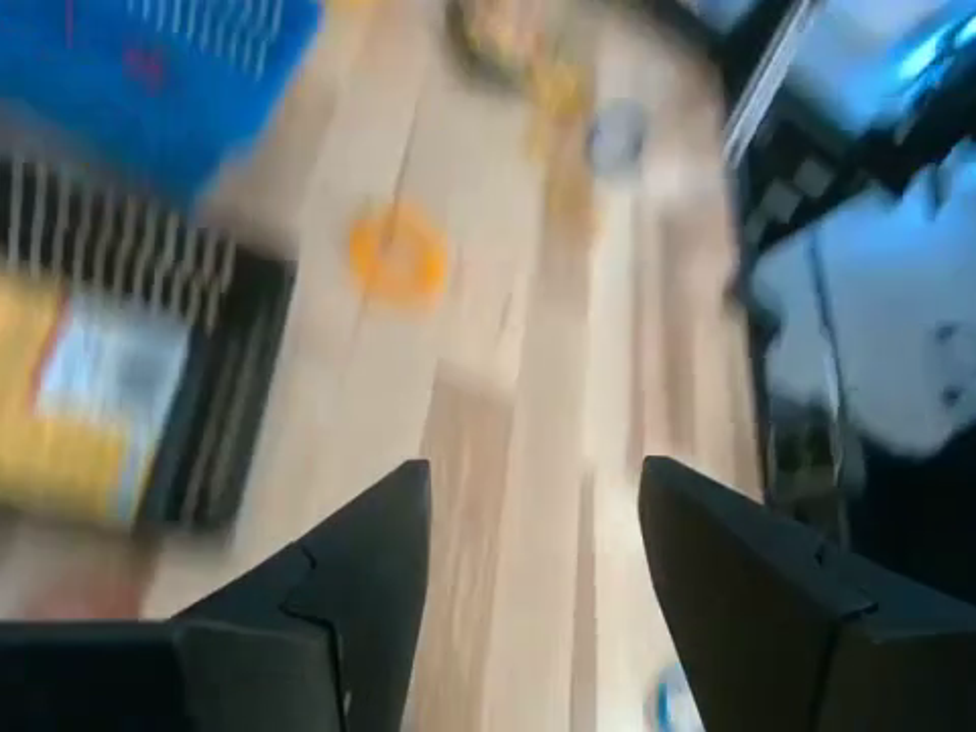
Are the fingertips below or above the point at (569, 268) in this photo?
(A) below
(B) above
(A)
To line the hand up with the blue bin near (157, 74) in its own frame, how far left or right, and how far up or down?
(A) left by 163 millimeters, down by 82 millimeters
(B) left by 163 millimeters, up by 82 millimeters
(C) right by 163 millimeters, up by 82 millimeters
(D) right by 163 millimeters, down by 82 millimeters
(B)
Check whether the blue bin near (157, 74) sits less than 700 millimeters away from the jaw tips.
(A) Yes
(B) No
(A)
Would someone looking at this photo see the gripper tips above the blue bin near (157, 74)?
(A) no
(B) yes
(A)
